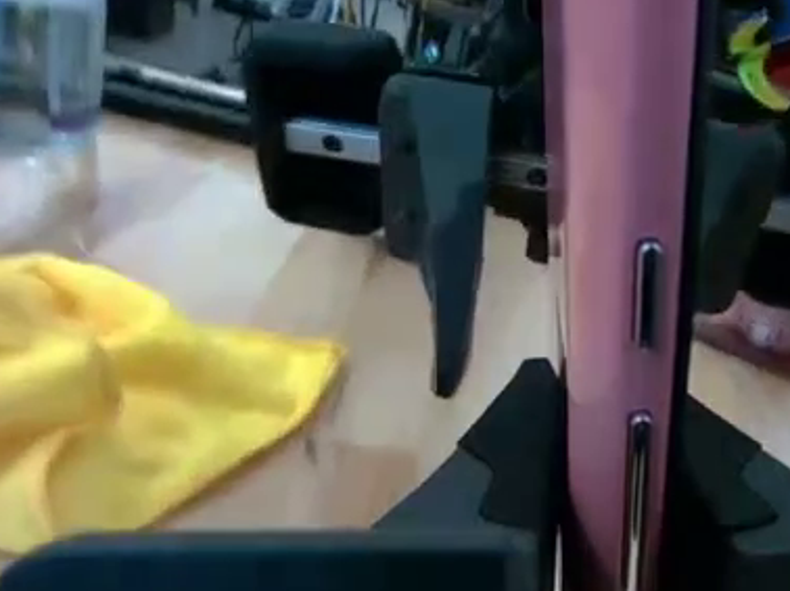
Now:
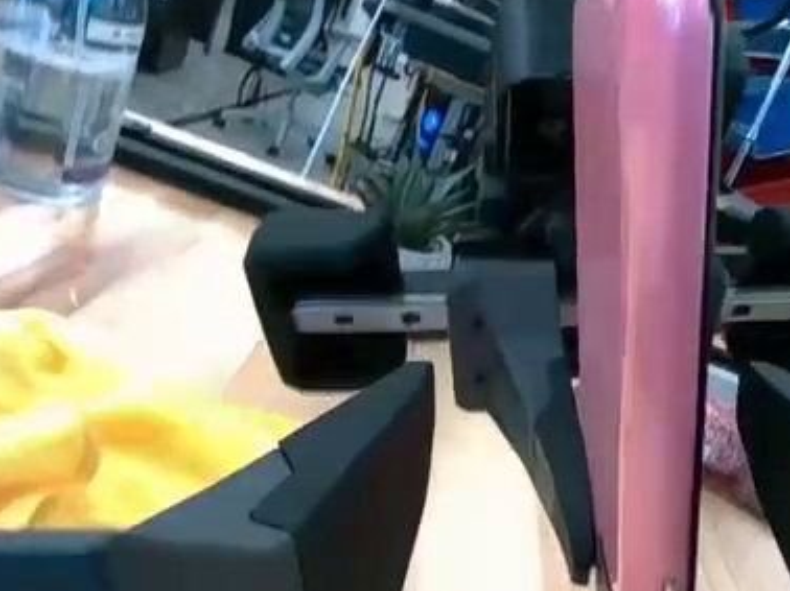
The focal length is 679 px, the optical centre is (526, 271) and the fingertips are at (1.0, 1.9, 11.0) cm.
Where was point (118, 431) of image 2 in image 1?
[138, 363]
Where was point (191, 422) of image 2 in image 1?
[216, 350]
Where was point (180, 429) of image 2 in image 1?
[206, 357]
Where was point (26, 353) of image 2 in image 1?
[24, 292]
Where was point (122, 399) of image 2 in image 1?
[137, 331]
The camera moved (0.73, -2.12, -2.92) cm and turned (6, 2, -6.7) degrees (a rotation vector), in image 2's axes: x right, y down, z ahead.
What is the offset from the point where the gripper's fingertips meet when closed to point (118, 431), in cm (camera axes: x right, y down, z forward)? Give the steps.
Match in image 1: (138, 363)
Lens distortion: small
Corrected for the turn = (138, 363) rotated by (-6, -2, 6.7) degrees = (86, 390)
Shift in y = 390 - 431 = -41 px
Pixels from centre = 390 - 271 = 119 px
Depth = (focal length * move down - pixels from centre * move ahead) / shift = (679 * (-2.12) - 119 * (-2.92)) / (-41) = (-1439.48 - (-347.48)) / (-41) = -1092 / (-41) = 26.6 cm
Right of the camera ~ -16.2 cm
Down from the camera ~ 6.3 cm
Offset = (right, down, depth) - fingertips = (-16.2, 6.3, 26.6) - (1.0, 1.9, 11.0) = (-17.2, 4.4, 15.6) cm
Between the fingers? no
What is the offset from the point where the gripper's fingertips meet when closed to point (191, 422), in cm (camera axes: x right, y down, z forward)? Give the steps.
Match in image 1: (216, 350)
Lens distortion: small
Corrected for the turn = (216, 350) rotated by (-6, -2, 6.7) degrees = (170, 385)
Shift in y = 385 - 422 = -37 px
Pixels from centre = 385 - 271 = 114 px
Depth = (focal length * move down - pixels from centre * move ahead) / shift = (679 * (-2.12) - 114 * (-2.92)) / (-37) = (-1439.48 - (-332.88)) / (-37) = -1106.6 / (-37) = 29.9 cm
Right of the camera ~ -14.9 cm
Down from the camera ~ 6.7 cm
Offset = (right, down, depth) - fingertips = (-14.9, 6.7, 29.9) - (1.0, 1.9, 11.0) = (-15.9, 4.8, 18.9) cm
Between the fingers? no
